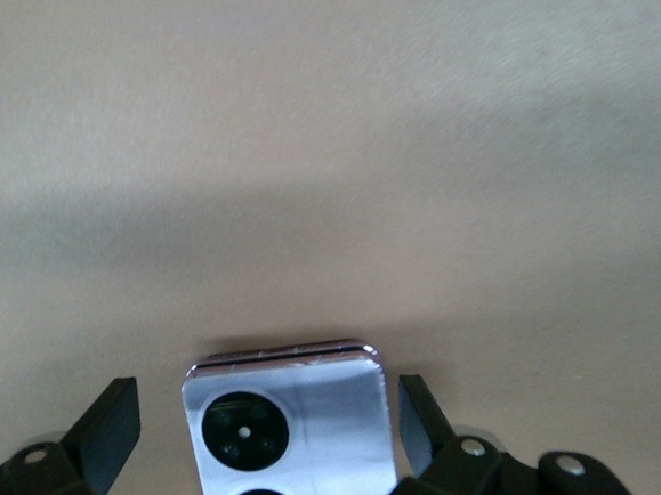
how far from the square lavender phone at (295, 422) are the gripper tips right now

The gap between the jaw tips and the square lavender phone at (295, 422) is about 1.7 centimeters.

